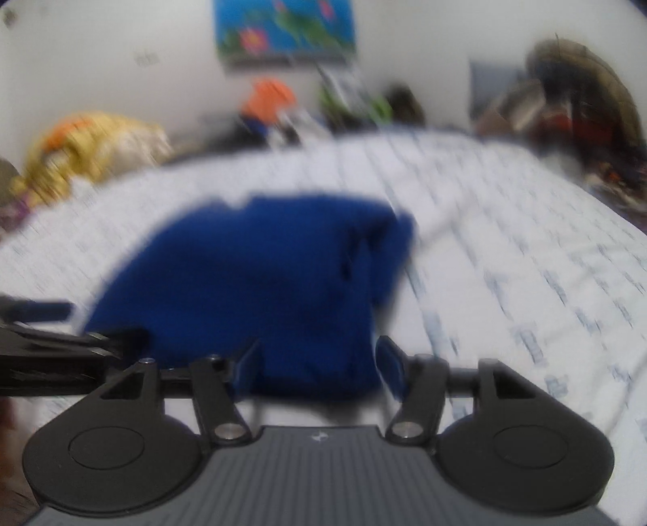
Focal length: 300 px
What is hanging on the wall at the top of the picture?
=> It is a colourful picture with a mostly blue background.
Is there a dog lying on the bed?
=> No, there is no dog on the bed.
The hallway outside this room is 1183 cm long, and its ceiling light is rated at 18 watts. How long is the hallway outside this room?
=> 1183 cm
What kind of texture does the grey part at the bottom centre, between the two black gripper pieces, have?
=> It has a ribbed texture of fine parallel lines.
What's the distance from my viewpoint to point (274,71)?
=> 1981 millimetres
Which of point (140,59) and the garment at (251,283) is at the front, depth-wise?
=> the garment at (251,283)
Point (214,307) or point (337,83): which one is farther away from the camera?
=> point (337,83)
